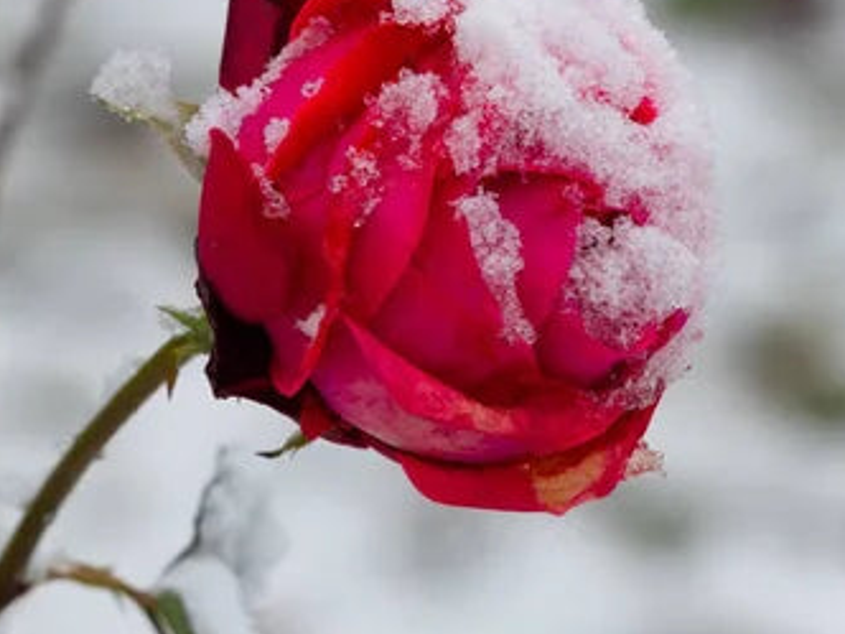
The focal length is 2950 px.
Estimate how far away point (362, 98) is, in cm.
23.2
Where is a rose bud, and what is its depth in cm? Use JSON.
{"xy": [449, 204], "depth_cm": 22.9}
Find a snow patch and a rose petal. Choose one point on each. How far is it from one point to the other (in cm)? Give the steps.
Snow patch: pixel (497, 260), depth ≈ 22.8 cm
Rose petal: pixel (446, 408), depth ≈ 22.7 cm
Gap in the image plane ≈ 1.2 cm
Depth gap = 22.8 − 22.7 = 0.1 cm
Straight-line distance = √(gap in the image plane² + depth gap²) = √(1.2² + 0.1²) = 1.2 cm
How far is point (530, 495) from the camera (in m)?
0.234
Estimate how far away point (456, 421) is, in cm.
22.7
